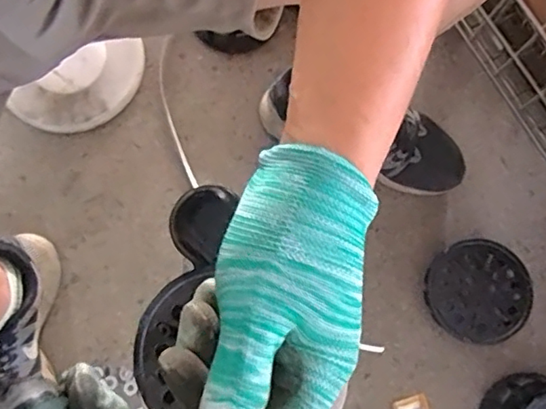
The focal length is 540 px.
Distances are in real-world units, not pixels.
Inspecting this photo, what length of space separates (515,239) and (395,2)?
608mm

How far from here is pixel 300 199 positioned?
0.228 meters

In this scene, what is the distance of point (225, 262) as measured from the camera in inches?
9.00

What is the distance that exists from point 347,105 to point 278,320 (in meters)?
0.095

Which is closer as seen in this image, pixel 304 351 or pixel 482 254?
pixel 304 351

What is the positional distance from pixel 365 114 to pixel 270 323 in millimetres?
97

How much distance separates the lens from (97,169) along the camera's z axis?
757 mm

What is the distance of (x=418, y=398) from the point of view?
0.703 m

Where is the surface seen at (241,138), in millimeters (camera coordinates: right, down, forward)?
(-46, -95, 773)

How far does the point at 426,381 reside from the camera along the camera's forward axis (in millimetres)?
715

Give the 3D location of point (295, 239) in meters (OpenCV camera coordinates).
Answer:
(0.009, 0.015, 0.223)

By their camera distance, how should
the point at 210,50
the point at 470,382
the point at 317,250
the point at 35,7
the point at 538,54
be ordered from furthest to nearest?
the point at 210,50, the point at 470,382, the point at 538,54, the point at 35,7, the point at 317,250

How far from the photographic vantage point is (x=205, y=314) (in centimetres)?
25.4

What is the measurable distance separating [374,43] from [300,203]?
0.247ft

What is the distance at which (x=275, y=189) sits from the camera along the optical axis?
0.767 feet

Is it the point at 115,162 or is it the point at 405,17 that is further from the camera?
the point at 115,162

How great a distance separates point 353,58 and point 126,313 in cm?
57.1

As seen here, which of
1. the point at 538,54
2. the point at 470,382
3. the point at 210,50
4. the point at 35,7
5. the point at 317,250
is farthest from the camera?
the point at 210,50

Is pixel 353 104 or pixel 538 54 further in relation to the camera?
pixel 538 54

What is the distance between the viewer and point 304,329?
223mm

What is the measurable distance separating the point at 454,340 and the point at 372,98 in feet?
1.895

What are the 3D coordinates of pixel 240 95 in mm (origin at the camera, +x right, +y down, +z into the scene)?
(-48, -159, 787)

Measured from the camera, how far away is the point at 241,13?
42.9 centimetres
